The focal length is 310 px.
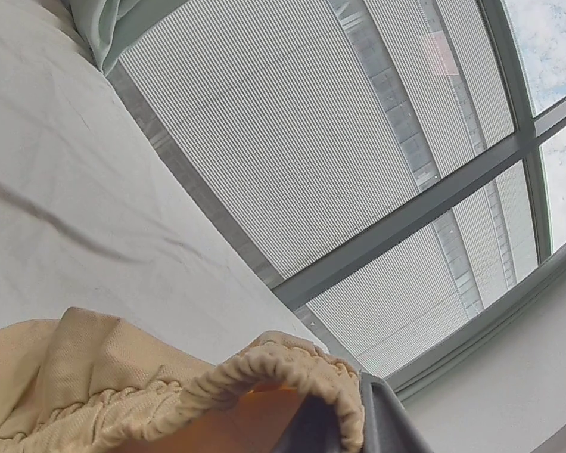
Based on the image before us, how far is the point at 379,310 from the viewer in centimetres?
164.7

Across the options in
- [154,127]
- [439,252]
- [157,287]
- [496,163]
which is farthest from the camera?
[439,252]

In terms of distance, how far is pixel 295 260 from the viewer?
1.537 m

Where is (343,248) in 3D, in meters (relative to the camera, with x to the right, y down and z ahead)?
(0.298, 0.112, 1.520)

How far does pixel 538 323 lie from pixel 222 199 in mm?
2129

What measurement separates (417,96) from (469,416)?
73.68 inches

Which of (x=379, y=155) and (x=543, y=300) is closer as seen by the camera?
(x=379, y=155)

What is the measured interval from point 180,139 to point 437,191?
1.226 m

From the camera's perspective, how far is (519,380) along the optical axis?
56.74 inches

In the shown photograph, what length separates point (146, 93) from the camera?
1.080 m

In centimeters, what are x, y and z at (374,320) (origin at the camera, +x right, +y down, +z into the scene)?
(50.7, 54.0, 166.7)

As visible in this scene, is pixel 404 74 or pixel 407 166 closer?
pixel 404 74

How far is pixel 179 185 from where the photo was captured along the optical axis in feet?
3.745

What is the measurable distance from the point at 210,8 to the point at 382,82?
0.756 meters

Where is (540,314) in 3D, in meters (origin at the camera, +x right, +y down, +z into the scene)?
(1.740, 0.633, 1.620)

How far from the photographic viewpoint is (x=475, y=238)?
1.561 metres

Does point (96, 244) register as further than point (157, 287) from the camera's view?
No

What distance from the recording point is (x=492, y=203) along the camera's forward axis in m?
1.489

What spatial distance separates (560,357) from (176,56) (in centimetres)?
258.9

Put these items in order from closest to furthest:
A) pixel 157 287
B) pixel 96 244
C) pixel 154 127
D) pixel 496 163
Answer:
1. pixel 96 244
2. pixel 157 287
3. pixel 154 127
4. pixel 496 163

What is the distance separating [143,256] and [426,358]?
1.796m

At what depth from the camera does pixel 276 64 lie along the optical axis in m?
1.117

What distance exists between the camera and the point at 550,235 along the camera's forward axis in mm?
1710
